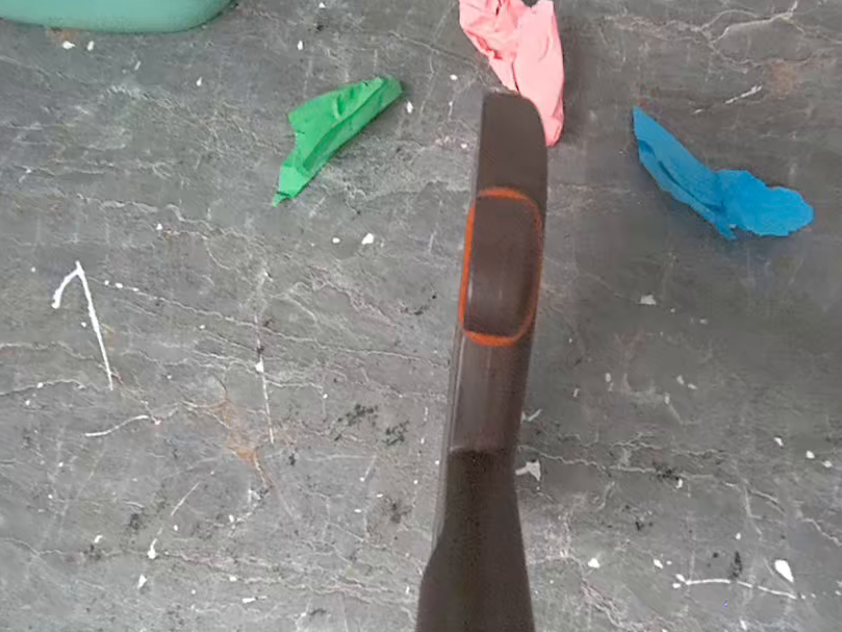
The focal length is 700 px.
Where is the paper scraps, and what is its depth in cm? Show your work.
Position in the image: (516, 40)
Edges: (492, 72), (557, 24)
Apparent size = √((557 - 492)² + (72 - 24)²) = 81 px
True size ≈ 4.0 cm
Depth = focal length × true size / apparent size = 700 × 4.0 / 81 = 34.6 cm
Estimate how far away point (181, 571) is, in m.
0.32
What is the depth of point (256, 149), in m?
0.36
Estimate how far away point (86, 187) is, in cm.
37.1
